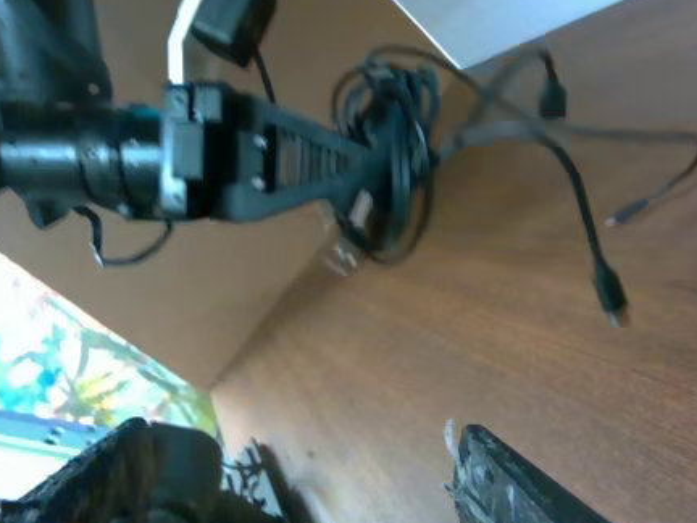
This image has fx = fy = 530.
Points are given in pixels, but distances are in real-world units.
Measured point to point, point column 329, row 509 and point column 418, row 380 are 143 mm apart.
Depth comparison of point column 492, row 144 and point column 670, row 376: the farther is point column 492, row 144.
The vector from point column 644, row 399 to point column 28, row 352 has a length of 2030 mm.
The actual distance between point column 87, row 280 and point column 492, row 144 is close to 684 mm.
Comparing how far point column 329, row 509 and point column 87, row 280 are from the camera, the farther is point column 87, row 280.
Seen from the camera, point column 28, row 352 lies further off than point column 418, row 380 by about 1322 mm.
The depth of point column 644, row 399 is 318 mm.
